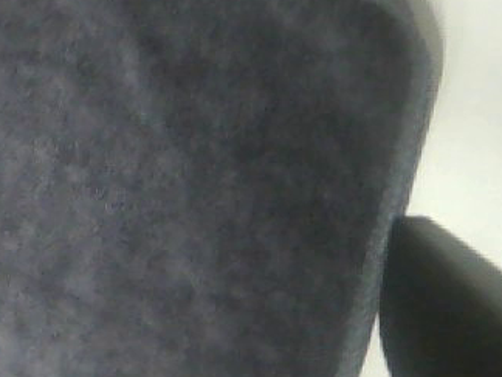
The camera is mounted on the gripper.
(1) How deep is the dark charcoal terry towel seen at (x=151, y=78) relative to the fingertips, in the gripper's pointing direction?
Solution: ~12.2 centimeters.
(2) How far to the left or right of where the gripper is pointing is the dark charcoal terry towel seen at (x=151, y=78)?
Solution: Left: 0.2 centimeters.
